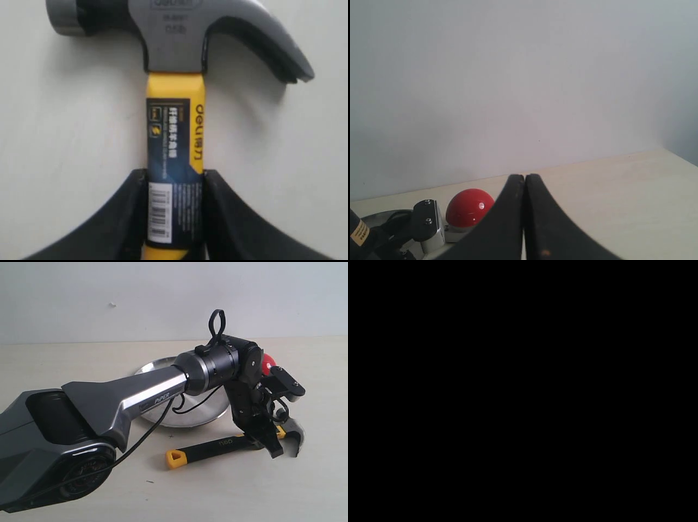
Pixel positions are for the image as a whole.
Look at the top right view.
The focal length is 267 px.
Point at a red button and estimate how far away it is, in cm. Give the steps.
Pixel: (469, 207)
Opposite edges: (452, 225), (482, 191)
Apparent span = √((482 - 452)² + (225 - 191)²) = 45 px
Actual span ≈ 8.0 cm
Depth = focal length × actual span / apparent span = 267 × 8.0 / 45 = 47.5 cm
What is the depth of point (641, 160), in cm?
68.1
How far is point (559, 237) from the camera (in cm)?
7.0
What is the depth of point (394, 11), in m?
0.549
